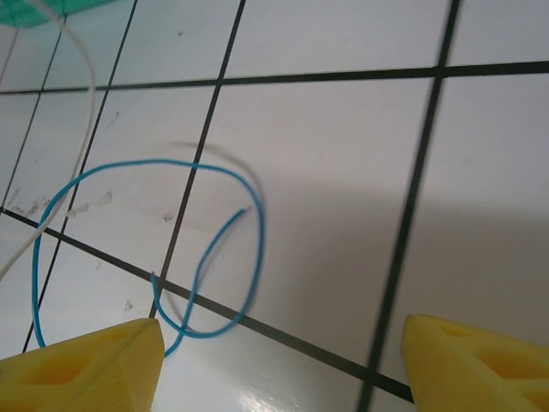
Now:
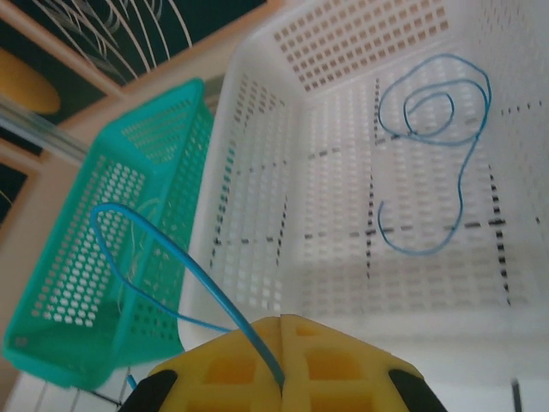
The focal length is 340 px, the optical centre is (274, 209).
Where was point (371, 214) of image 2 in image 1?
out of view
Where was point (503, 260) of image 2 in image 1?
out of view
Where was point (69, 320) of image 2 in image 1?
out of view
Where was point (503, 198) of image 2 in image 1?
out of view
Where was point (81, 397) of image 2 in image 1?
out of view
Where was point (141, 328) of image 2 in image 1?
out of view
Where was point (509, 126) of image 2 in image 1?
out of view
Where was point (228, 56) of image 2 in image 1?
out of view
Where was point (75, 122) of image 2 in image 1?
out of view
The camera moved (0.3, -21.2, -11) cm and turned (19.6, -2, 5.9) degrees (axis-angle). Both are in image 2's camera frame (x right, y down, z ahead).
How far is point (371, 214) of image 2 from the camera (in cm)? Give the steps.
Match in image 1: out of view, so can't triangulate
Depth ≈ 31.1 cm
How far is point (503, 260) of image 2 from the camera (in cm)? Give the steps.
Match in image 1: out of view, so can't triangulate
Depth ≈ 23.3 cm
